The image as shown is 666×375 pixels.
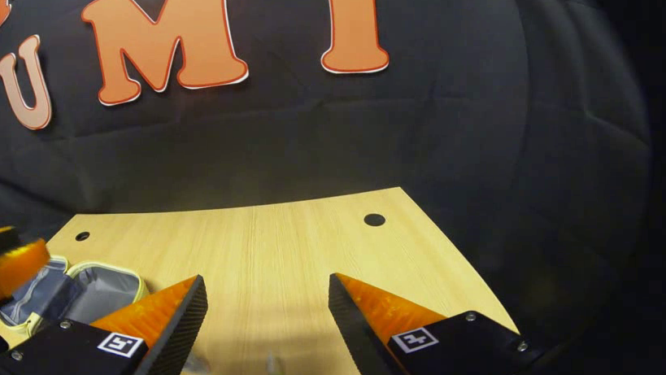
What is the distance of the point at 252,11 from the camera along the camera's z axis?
375mm

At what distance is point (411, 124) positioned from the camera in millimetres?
633

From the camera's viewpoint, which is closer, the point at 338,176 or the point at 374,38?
the point at 374,38

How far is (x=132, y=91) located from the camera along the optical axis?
398mm

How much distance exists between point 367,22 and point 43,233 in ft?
4.159

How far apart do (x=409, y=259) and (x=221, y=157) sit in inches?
19.38

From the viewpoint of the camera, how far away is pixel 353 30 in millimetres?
451

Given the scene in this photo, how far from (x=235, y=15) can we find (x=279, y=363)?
68.2cm

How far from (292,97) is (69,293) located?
2.224ft

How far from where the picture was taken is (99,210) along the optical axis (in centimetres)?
57.4

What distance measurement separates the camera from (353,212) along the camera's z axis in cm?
66.3

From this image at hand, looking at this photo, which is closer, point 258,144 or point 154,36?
point 154,36

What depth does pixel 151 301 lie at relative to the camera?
9.7cm

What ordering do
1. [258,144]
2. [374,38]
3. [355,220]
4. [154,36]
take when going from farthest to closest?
[355,220] → [258,144] → [374,38] → [154,36]

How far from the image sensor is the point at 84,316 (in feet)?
0.869

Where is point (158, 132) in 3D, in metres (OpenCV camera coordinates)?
(-0.387, -0.137, 0.483)

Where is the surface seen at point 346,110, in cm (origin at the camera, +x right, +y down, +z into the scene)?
(3.5, -19.3, 56.7)

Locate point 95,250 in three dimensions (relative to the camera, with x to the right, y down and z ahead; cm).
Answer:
(-58.8, 21.4, 45.3)

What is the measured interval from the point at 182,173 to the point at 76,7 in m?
0.561

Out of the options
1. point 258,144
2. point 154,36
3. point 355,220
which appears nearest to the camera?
point 154,36

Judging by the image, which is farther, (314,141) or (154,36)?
(314,141)

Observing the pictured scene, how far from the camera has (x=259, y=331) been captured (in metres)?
0.356

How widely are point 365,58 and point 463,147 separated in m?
0.418
